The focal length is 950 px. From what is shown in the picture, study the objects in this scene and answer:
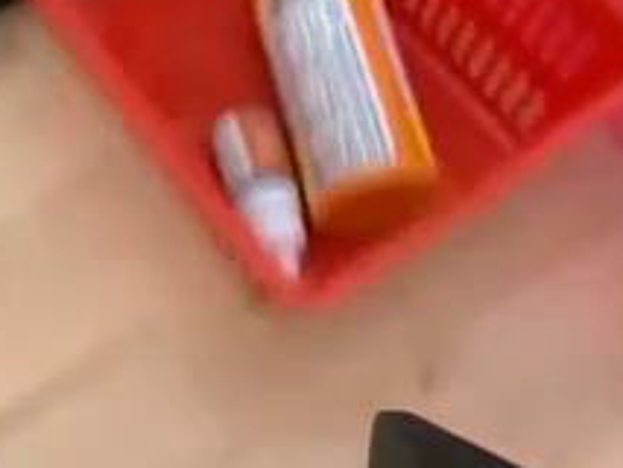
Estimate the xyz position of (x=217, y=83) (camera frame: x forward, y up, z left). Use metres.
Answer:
(0.292, 0.046, 0.029)

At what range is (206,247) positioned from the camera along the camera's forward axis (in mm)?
272

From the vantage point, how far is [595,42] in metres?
0.256

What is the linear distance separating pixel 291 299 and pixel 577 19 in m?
0.106

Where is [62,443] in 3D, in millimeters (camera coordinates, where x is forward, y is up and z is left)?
(244, -56, 66)

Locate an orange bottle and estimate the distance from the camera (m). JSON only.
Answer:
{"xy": [323, 39], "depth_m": 0.262}

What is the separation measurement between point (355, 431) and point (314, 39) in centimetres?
10.5

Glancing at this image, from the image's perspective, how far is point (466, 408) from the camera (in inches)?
10.46

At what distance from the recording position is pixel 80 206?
27.2 centimetres

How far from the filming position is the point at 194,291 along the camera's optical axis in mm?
267

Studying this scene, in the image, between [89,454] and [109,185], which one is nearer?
[89,454]

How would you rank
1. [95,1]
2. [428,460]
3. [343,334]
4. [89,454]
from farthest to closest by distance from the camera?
[95,1], [343,334], [89,454], [428,460]

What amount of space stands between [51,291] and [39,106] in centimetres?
6.0

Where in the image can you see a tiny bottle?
(250,185)

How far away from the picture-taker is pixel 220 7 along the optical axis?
30.1cm

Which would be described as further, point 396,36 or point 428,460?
point 396,36

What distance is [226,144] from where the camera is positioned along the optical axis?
267 millimetres

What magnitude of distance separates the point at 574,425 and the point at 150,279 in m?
0.118

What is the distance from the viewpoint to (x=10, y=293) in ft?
0.847
